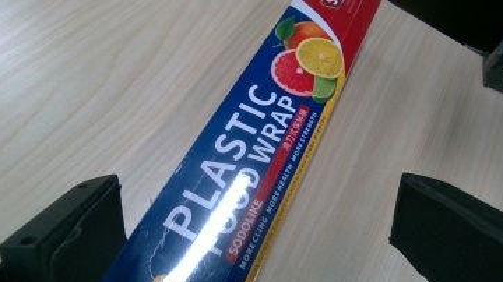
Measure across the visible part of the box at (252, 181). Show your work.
Physical size ≈ 4.8 cm
Opposite edges: (191, 146), (289, 203)
Apparent size = sqrt((289 - 191)^2 + (203 - 146)^2) = 113 px
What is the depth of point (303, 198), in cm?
19.1
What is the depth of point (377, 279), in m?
0.178
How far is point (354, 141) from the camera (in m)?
0.216
